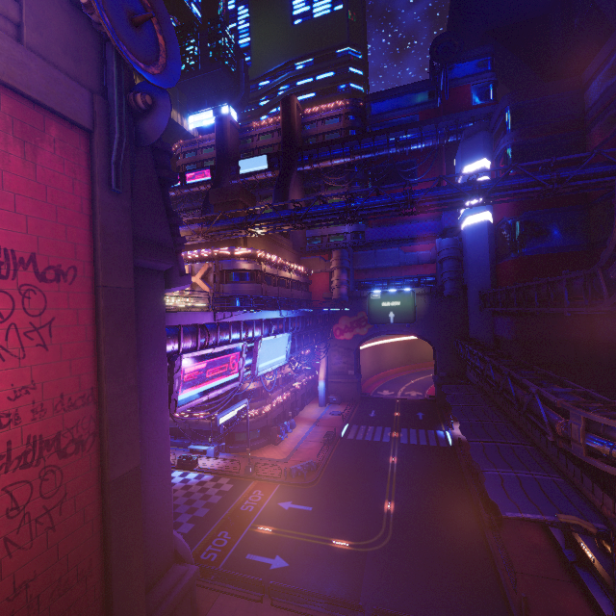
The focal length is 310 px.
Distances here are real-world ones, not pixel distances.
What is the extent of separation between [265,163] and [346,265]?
28900 millimetres

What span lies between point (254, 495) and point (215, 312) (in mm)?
17681

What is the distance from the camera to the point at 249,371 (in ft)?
82.0

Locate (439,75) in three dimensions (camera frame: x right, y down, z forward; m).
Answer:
(23.07, -40.82, 54.09)

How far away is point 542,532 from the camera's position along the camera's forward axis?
20.7 m

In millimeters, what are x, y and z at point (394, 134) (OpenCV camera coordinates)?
(15295, -30847, 54688)

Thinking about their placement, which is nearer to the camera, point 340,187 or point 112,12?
point 112,12

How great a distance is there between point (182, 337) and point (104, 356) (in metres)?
6.97

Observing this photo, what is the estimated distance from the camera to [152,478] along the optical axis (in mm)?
12844

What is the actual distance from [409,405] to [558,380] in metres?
32.4

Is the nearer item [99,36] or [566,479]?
[99,36]

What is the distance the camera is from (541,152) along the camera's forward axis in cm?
3638

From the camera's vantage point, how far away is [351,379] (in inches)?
2035

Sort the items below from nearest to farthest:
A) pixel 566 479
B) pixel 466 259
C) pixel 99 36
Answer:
pixel 99 36
pixel 566 479
pixel 466 259

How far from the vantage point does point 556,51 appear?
57000 millimetres

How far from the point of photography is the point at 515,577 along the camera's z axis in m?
16.3

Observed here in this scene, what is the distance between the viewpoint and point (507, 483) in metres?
16.8

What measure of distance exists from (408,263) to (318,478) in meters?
36.1

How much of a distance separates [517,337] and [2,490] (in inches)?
1704

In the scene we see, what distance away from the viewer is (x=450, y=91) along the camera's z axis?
5300 centimetres

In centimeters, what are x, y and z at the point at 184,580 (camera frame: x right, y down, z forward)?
(-541, 1195, 1348)

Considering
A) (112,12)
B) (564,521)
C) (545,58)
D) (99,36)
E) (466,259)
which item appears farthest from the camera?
(545,58)

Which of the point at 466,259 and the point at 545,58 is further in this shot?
the point at 545,58
